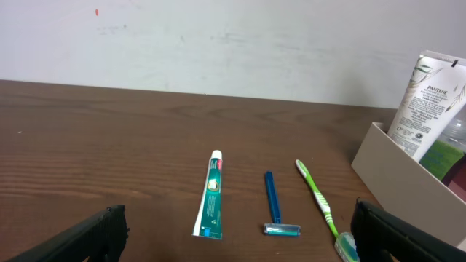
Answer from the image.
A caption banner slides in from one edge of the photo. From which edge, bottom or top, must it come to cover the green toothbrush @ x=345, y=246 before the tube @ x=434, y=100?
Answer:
bottom
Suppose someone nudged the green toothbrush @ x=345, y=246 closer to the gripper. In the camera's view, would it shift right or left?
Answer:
left
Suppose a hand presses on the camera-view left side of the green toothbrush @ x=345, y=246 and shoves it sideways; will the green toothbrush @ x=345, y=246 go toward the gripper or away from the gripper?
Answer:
away from the gripper
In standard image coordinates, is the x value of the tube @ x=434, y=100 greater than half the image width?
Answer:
yes
